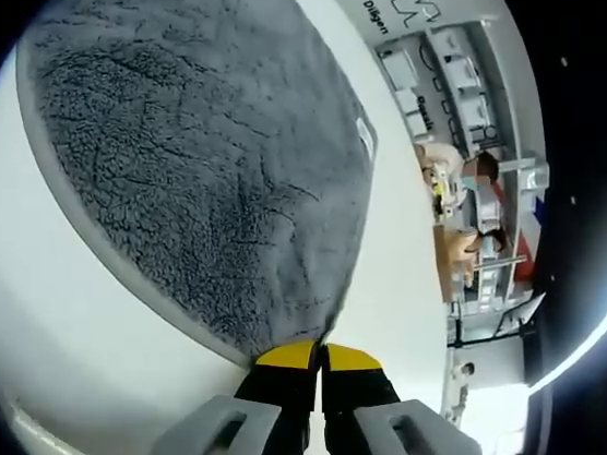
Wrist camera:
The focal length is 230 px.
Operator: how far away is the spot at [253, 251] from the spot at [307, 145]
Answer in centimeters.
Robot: 8.6
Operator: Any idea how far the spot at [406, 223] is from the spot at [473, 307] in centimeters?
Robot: 454.9
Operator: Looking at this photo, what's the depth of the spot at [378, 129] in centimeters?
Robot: 35.3
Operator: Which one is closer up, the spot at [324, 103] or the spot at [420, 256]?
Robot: spot at [324, 103]
